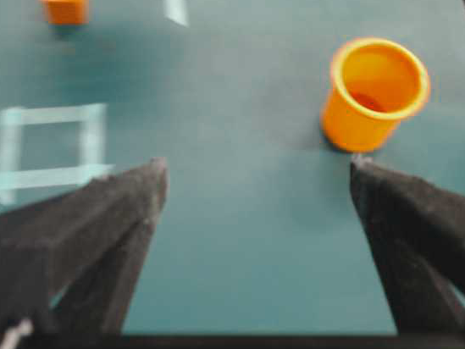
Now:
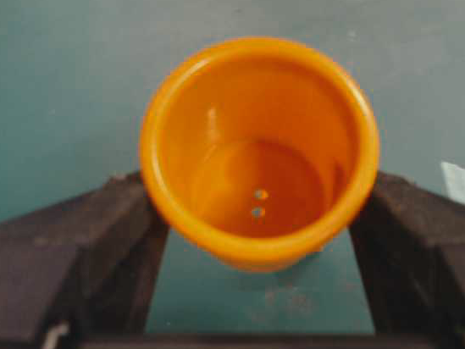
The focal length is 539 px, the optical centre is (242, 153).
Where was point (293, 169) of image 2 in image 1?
out of view
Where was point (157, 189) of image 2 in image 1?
moved
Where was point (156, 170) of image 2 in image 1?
moved
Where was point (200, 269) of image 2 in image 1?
[3, 35]
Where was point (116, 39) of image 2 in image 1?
out of view
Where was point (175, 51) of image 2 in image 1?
out of view
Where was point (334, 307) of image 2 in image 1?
[85, 55]
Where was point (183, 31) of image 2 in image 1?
out of view
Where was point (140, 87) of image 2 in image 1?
out of view
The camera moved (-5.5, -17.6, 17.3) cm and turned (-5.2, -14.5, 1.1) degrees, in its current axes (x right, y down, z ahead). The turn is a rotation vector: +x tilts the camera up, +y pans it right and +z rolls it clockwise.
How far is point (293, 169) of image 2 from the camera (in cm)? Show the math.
Same point in image 1: out of view, so can't triangulate
Depth ≈ 15.8 cm
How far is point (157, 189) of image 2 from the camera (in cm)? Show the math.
Same point in image 1: it moved, so can't triangulate
Depth ≈ 11.4 cm
